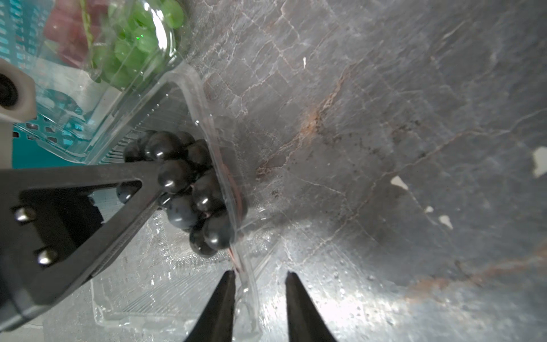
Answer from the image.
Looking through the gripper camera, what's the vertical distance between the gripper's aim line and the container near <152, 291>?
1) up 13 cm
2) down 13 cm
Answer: 2) down 13 cm
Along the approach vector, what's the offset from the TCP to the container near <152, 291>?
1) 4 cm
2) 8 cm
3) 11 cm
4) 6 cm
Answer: 2) 8 cm
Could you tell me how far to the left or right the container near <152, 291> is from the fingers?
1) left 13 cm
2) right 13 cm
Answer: 1) left 13 cm
